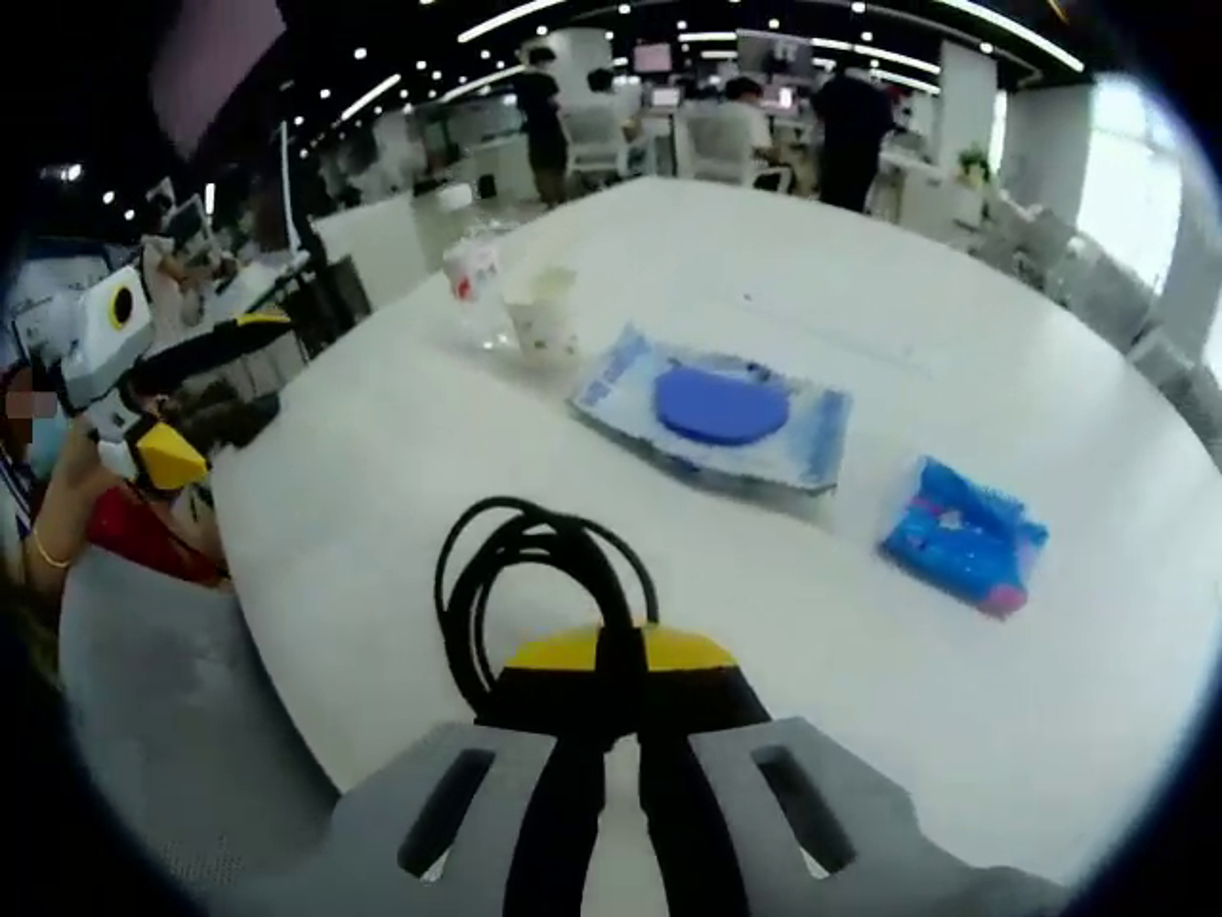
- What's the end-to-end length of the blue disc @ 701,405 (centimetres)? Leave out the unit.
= 10
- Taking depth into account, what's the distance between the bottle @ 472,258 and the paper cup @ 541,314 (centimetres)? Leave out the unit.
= 10
